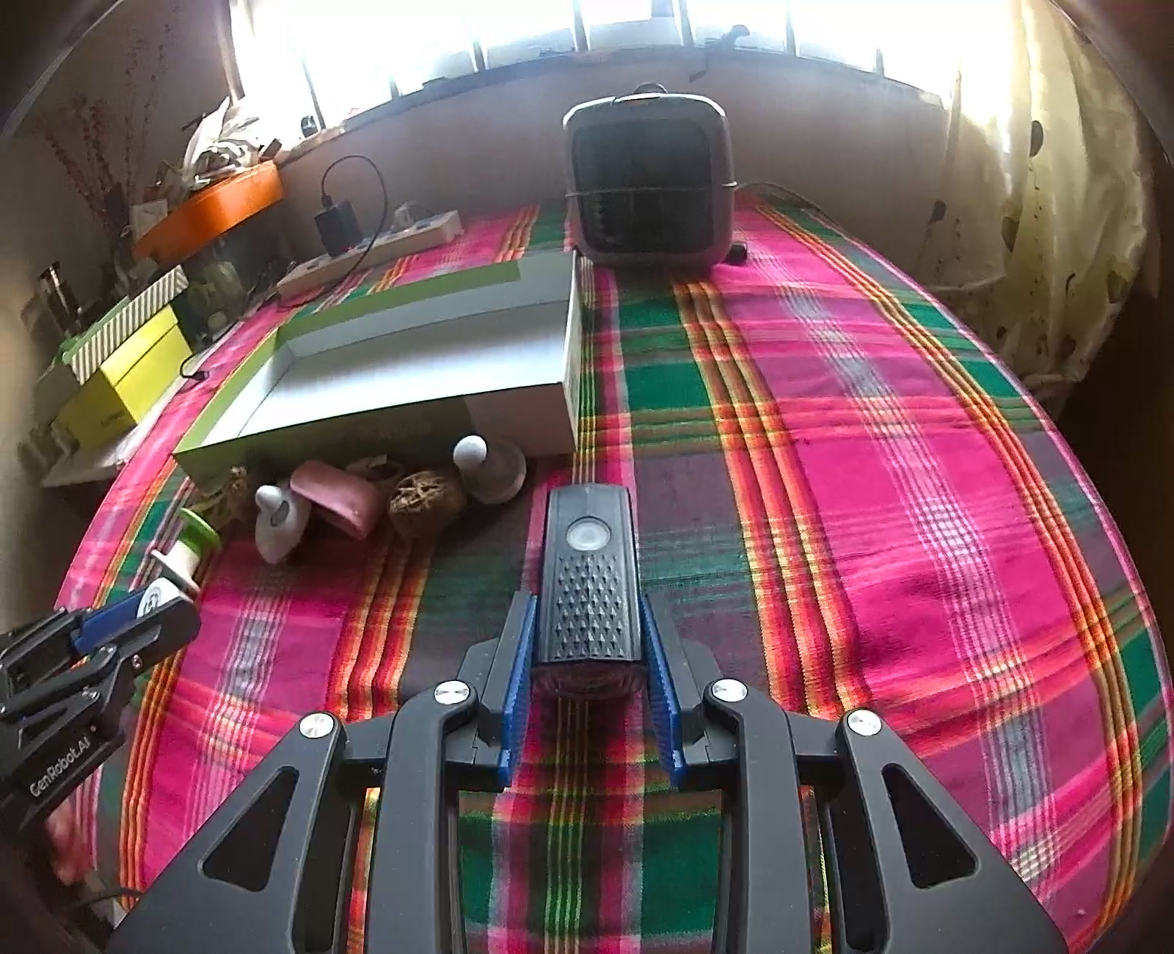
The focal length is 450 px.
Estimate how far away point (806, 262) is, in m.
0.298
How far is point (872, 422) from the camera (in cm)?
17.4
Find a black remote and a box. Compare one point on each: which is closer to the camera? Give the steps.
Black remote: at (588, 647), depth ~ 10.0 cm
Box: at (405, 369), depth ~ 25.1 cm
Depths: 10.0 < 25.1
Closer: black remote
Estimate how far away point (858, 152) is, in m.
0.407
